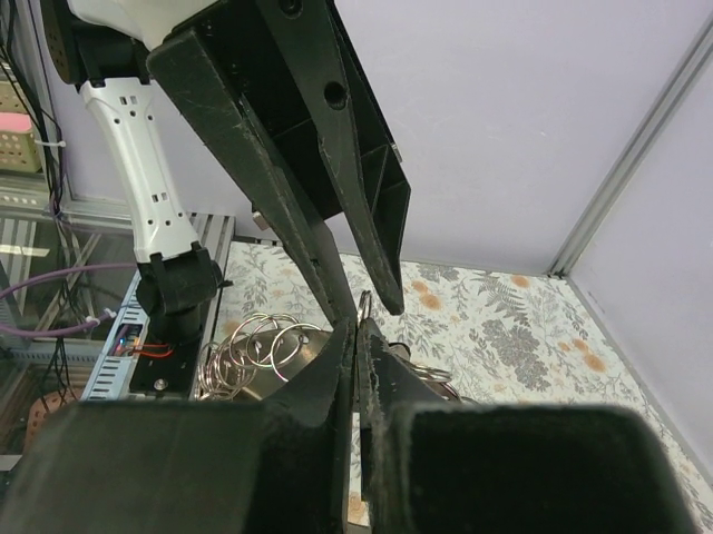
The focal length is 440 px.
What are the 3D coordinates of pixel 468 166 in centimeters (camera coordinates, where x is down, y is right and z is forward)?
(-20.0, 20.4, 82.3)

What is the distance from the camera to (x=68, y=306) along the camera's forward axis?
2.004 ft

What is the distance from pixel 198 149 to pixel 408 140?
0.367 m

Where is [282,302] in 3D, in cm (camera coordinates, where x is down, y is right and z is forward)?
(4.8, -12.5, 69.8)

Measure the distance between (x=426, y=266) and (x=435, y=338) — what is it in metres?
0.194

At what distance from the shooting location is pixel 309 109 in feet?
0.506

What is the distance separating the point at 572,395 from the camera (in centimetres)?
68.5

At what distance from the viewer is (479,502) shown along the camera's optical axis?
30 mm

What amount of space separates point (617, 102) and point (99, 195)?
94.6 cm

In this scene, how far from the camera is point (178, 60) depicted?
0.492ft

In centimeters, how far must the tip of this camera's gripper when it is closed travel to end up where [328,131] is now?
7.0

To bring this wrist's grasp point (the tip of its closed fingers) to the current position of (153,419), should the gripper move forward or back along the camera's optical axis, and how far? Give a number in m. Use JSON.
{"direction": "back", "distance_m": 0.116}

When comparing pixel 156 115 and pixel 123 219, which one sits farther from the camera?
pixel 123 219

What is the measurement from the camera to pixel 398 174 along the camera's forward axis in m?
0.206

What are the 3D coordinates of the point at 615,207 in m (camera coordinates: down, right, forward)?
(-0.131, 0.515, 0.873)

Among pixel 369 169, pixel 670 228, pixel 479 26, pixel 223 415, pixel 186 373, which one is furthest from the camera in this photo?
pixel 670 228

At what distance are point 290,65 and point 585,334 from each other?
82.2 cm

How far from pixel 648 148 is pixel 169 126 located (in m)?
0.856

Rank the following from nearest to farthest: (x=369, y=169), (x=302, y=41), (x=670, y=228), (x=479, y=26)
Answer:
(x=302, y=41)
(x=369, y=169)
(x=479, y=26)
(x=670, y=228)

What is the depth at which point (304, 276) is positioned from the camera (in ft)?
0.524

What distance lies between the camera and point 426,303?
30.69 inches

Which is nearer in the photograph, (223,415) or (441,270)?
(223,415)

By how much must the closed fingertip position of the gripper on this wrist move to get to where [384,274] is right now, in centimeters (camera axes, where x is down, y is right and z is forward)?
(-1.8, 0.9, 0.5)

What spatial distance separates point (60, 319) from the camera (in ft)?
1.945

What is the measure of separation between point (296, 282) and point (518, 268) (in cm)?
53.9

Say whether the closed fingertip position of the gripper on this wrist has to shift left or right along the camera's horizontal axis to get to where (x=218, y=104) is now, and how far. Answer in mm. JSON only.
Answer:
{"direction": "left", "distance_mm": 50}

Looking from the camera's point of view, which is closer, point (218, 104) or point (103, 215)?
point (218, 104)
